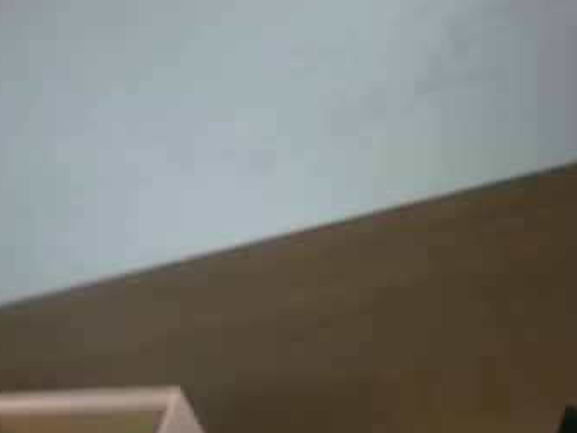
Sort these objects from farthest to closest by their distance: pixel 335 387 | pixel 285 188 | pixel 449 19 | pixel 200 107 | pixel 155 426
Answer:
1. pixel 285 188
2. pixel 200 107
3. pixel 449 19
4. pixel 335 387
5. pixel 155 426

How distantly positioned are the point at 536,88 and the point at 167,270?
1.504ft

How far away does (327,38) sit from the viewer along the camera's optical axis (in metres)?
0.575

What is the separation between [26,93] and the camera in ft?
1.973

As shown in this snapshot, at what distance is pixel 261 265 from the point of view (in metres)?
0.623

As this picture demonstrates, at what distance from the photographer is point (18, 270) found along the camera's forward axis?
0.705m

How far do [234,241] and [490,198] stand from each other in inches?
11.70

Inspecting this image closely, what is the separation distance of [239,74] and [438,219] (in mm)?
261

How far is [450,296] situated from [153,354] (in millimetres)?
286

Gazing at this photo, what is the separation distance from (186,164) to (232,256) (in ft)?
0.396

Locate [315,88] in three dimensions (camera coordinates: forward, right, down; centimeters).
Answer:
(59.9, 2.7, -13.5)

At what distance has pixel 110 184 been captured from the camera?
0.651 m

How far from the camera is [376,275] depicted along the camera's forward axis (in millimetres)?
551

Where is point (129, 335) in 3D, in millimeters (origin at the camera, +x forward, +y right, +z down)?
(578, -169, 127)

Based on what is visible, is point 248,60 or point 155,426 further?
point 248,60

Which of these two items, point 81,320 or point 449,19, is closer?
point 449,19

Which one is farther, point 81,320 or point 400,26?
point 81,320

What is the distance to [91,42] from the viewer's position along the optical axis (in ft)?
1.897

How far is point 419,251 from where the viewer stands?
0.565 m

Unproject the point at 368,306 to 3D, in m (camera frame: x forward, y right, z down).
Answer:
(0.513, 0.072, 0.083)

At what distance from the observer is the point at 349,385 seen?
43.9 cm

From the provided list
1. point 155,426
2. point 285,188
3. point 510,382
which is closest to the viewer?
point 155,426

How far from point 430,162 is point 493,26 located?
15.2 centimetres
